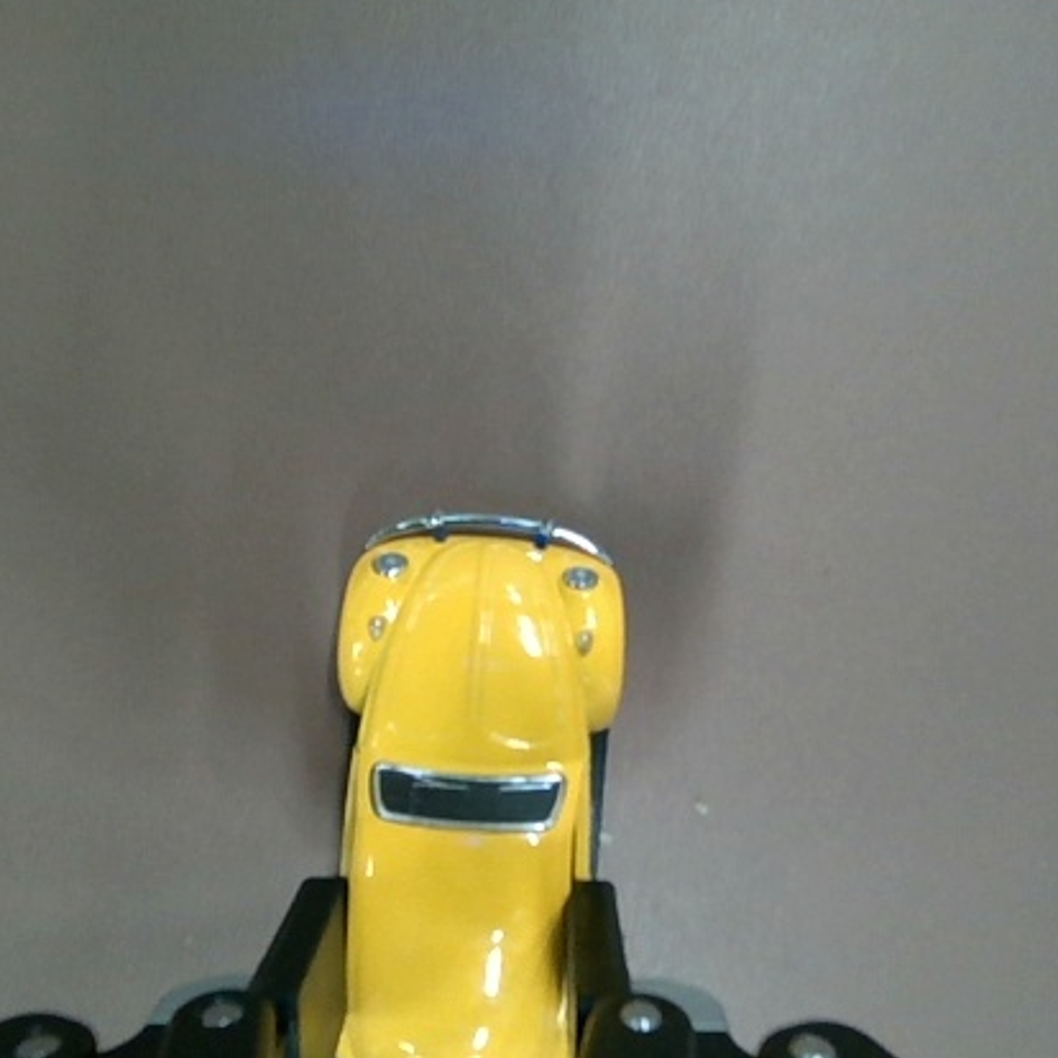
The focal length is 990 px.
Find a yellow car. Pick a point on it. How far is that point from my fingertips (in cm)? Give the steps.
Where the fingertips would meet: at (462, 939), depth ≈ 16.4 cm
Yellow car: at (479, 619), depth ≈ 15.6 cm
Forward = object depth - fingertip depth = 15.6 - 16.4 = -0.8 cm
Right of the fingertips ≈ 0.3 cm
Down from the fingertips ≈ -5.3 cm
Total distance = √(forward² + right² + down²) = √((-0.8)² + 0.3² + (-5.3)²) = 5.4 cm
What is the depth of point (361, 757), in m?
0.15
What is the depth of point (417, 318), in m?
0.17
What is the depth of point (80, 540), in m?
0.17
